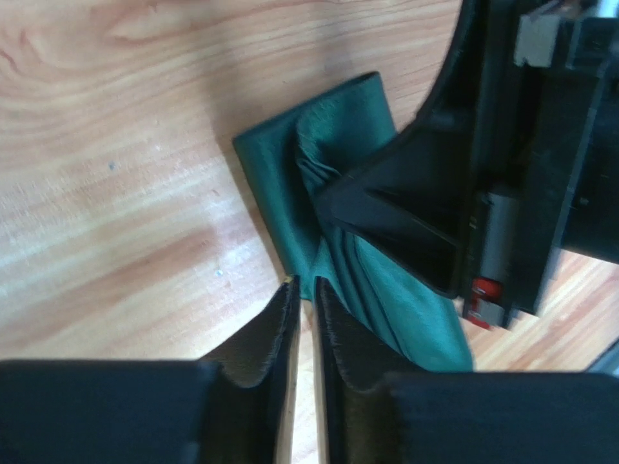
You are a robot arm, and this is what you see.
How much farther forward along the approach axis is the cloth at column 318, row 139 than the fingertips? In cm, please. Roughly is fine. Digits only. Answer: 8
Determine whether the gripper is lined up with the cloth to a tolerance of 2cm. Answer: Yes
